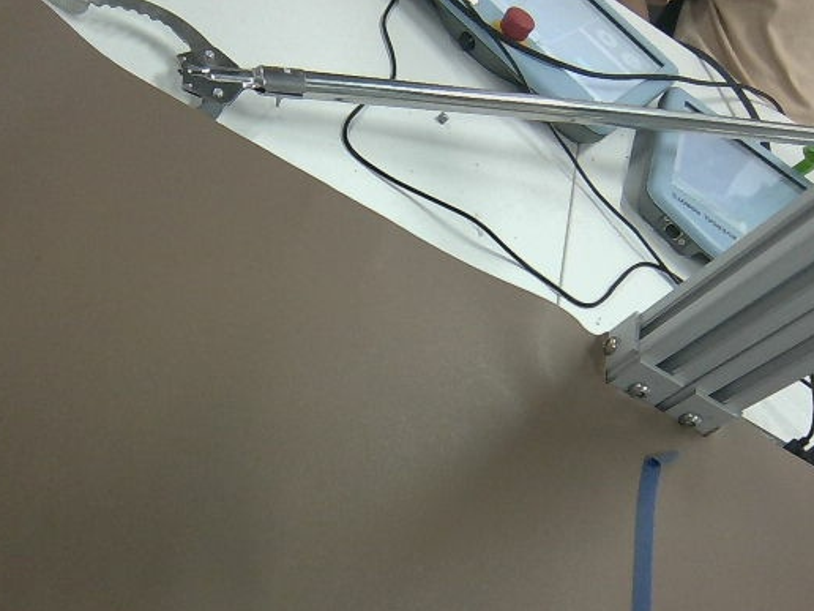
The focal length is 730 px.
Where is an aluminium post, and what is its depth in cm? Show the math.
Pixel: (718, 354)
Edges: (716, 263), (799, 379)
Span in the image = sqrt((799 - 716)^2 + (379 - 263)^2) = 143 px
Physical span: about 6.6 cm
Depth = focal length * physical span / span in the image = 730 * 6.6 / 143 = 33.7 cm
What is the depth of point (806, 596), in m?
0.35
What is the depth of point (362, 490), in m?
0.28
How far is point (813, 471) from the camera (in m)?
0.41
